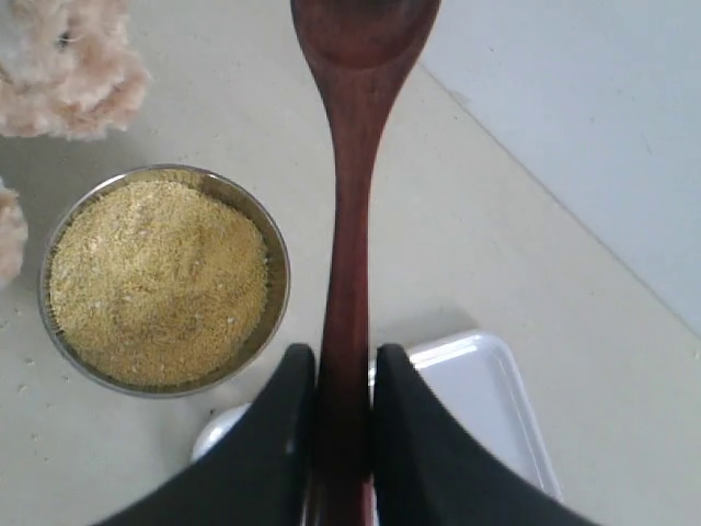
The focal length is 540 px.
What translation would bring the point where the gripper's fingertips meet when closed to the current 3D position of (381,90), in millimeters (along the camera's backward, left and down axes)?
(-13, -9, -69)

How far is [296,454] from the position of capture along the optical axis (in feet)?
0.25

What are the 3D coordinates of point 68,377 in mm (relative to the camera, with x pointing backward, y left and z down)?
(-334, 171, 84)

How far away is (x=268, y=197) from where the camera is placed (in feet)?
1.35

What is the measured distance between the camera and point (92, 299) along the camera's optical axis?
1.003 ft

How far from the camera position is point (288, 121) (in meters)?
0.44

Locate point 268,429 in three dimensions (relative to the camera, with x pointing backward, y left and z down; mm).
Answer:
(-82, 12, 28)

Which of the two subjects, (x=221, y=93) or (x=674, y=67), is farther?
(x=221, y=93)

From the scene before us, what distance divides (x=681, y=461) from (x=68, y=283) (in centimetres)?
52.1

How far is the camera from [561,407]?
0.46m

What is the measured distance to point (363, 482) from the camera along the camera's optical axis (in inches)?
3.78

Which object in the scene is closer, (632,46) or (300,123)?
(632,46)

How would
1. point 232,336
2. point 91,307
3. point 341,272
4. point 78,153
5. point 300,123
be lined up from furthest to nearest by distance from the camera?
point 300,123, point 78,153, point 232,336, point 91,307, point 341,272

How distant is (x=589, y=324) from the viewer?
19.43 inches

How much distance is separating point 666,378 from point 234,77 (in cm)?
47.2

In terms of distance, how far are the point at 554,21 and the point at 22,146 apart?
1.244 feet

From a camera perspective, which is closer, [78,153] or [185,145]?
[78,153]

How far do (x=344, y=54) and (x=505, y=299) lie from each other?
0.37m

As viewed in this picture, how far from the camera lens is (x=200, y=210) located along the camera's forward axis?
13.60 inches

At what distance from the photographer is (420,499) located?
2.57 inches

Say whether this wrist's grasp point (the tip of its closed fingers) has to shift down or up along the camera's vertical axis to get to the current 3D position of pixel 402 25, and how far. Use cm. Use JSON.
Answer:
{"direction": "up", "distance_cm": 8.5}

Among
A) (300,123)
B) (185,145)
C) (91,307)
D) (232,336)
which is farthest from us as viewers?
(300,123)

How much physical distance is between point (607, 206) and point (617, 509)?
0.26m

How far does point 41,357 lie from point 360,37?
298mm

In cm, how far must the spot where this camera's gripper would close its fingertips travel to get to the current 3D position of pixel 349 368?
1.9

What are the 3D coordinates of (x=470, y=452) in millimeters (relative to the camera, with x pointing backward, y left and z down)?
(-77, -17, 30)

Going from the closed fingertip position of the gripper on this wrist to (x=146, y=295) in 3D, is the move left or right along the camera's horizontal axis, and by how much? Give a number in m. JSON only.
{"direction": "left", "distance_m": 0.119}
